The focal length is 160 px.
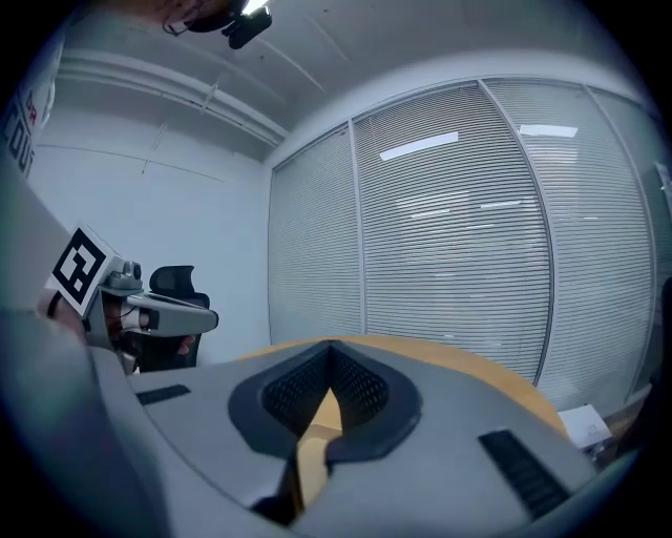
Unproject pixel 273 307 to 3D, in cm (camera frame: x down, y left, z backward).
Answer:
(43.0, 65.9, -156.4)

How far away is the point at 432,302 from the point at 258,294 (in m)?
1.624

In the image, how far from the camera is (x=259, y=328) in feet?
5.149

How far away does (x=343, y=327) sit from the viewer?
3.494 ft

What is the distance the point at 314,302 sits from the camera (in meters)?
1.231

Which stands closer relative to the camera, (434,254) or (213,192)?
(434,254)

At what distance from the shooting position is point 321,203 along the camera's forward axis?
1.221 meters

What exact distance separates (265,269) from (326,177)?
46.94 inches

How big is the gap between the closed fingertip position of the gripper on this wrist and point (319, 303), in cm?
112.4

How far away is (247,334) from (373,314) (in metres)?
1.325

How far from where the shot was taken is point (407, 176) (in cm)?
84.1

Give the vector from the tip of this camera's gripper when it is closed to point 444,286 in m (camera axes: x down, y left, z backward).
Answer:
(0.052, -0.570, -0.624)

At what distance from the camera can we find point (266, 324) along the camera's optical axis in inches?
64.35

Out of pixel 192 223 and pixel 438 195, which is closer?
pixel 438 195

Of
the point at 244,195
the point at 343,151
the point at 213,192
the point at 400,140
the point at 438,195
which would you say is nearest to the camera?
the point at 438,195

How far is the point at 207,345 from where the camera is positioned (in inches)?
44.86

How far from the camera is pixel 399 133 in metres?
0.854

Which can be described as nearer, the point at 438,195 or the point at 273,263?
the point at 438,195

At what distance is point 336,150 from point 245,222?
1.213 meters

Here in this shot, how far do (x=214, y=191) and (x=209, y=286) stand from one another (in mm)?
984

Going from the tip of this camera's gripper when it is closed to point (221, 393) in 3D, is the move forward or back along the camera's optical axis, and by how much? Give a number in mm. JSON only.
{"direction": "back", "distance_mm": 66}

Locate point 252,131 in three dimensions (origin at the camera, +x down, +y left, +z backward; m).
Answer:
(-1.537, 0.961, -1.362)

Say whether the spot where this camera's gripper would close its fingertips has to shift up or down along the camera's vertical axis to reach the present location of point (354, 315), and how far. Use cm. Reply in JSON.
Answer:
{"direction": "down", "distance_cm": 27.7}

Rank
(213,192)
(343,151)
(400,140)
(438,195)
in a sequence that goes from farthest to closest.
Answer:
(213,192)
(343,151)
(400,140)
(438,195)

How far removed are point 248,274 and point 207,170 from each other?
1238mm

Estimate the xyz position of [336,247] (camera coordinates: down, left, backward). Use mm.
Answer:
(-134, 1, -1126)

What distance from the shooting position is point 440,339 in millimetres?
720
